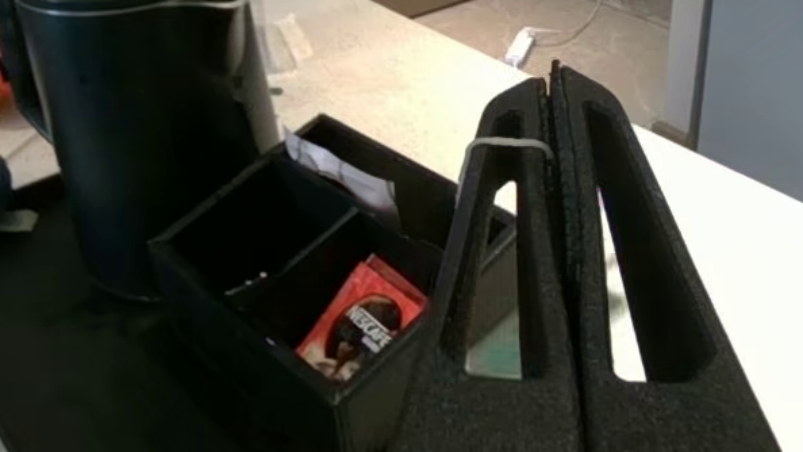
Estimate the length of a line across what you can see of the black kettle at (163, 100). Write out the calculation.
Physical size ~ 12.8 cm
Edges: (37, 128), (266, 78)
Apparent size = sqrt((266 - 37)**2 + (128 - 78)**2) = 234 px
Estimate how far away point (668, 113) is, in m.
2.000
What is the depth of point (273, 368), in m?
0.385
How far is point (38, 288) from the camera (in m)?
0.521
